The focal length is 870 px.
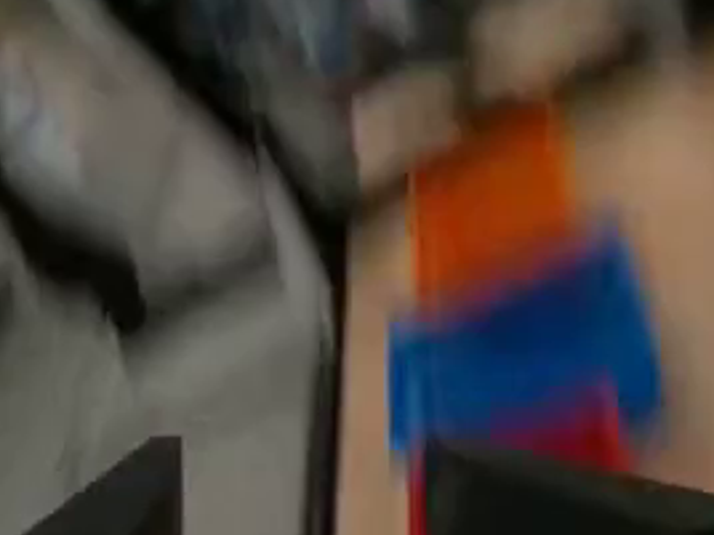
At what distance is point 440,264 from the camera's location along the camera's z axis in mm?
589

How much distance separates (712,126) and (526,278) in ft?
0.451

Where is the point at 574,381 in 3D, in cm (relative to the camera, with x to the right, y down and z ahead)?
(10.9, 6.0, 46.2)

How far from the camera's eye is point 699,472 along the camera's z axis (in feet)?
1.345

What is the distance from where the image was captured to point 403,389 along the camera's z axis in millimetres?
514

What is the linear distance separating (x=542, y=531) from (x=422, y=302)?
0.494 meters

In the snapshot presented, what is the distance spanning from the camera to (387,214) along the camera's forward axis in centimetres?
68.7

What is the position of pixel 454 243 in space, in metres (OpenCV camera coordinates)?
(0.062, -0.015, 0.597)

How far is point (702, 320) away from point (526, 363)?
0.088 metres

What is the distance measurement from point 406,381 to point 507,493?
43.1 centimetres

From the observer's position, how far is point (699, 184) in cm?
52.0

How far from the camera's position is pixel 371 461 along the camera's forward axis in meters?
0.535

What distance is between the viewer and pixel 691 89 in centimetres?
57.5

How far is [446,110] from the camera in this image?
687 mm

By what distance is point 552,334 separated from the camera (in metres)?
0.493

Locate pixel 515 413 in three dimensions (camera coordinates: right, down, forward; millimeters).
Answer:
(81, 77, 466)

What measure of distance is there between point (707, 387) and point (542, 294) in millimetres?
109
